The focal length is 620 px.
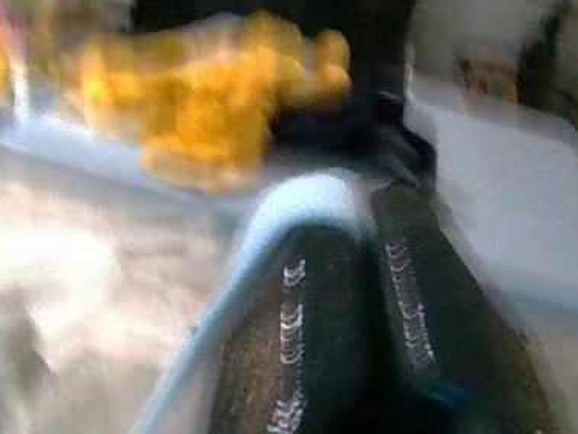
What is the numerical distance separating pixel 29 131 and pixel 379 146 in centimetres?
42.7

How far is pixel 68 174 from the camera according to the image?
2.416ft

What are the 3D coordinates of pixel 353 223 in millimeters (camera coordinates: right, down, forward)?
(8, 1, 79)

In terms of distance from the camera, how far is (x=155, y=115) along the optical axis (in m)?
0.80

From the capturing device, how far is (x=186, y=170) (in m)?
0.71

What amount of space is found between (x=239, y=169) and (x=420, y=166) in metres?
0.23

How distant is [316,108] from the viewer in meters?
0.80

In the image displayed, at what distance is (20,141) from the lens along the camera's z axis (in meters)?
0.74

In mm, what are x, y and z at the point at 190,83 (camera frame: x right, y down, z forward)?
(-125, -171, 799)

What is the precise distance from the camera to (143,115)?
0.80m

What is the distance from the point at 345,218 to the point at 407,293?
0.050 ft

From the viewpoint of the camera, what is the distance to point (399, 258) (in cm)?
7.3

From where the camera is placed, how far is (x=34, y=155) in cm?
74.1

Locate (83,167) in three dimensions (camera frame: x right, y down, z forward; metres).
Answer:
(-0.235, -0.057, 0.728)

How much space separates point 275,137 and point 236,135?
2.26 inches

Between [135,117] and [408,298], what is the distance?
30.54 inches

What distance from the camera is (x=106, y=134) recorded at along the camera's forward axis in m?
0.79

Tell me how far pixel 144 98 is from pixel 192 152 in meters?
0.12
